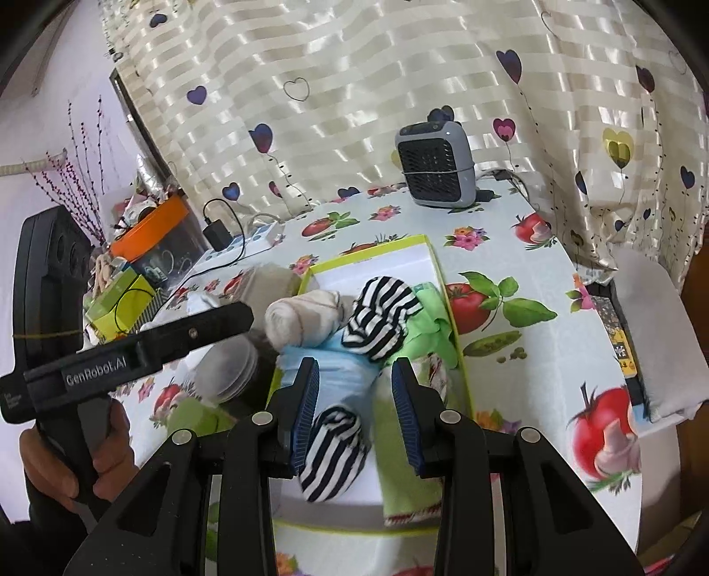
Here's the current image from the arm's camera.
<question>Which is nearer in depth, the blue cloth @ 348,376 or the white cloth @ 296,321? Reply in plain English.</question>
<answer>The blue cloth.</answer>
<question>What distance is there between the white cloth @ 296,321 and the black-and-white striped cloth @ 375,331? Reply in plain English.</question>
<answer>Around 0.067 meters, point to point.</answer>
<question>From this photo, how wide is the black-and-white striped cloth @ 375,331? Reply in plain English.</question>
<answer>About 0.047 meters.</answer>
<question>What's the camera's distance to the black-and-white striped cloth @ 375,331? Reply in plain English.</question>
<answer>0.195 meters.</answer>
